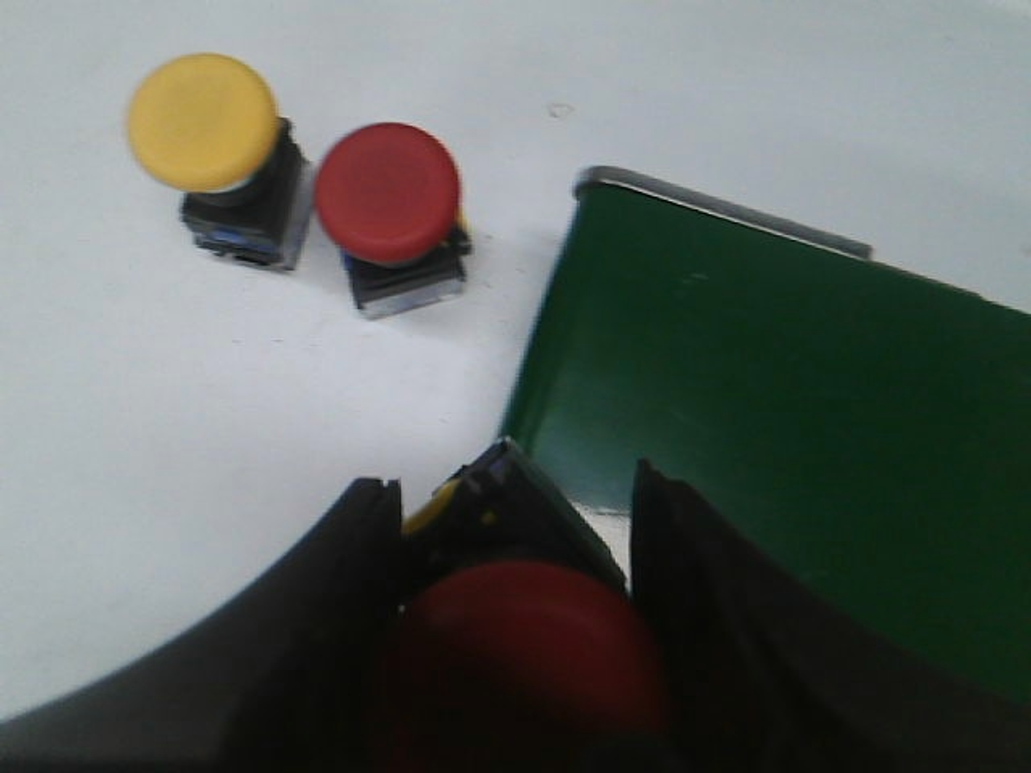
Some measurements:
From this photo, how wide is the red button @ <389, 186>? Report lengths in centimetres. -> roughly 3.7 centimetres
